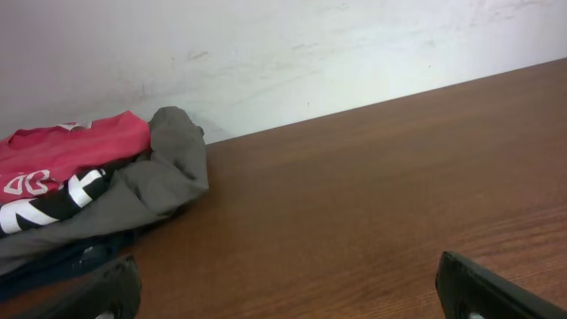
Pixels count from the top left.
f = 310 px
**Determine whether point column 510, row 27 or point column 395, row 299 is closer to the camera.**
Point column 395, row 299.

**Along the viewing direction, how far away is point column 315, row 132? A rough figure will do. Don't use digits.**
Fifty-eight centimetres.

**How far into the scene is point column 256, row 199, counting from the camera? A rough figure will do. Don't use digits.**
Forty-three centimetres.

**Relative to the camera, is point column 553, row 115 farther off than point column 186, row 194? (yes/no)**
Yes.

**Is point column 242, row 304 less than 10 centimetres out from the lens? (yes/no)**
No.

**Point column 395, row 299 and point column 242, row 304: distance? A rough figure will do. Don't use digits.**
Fourteen centimetres.

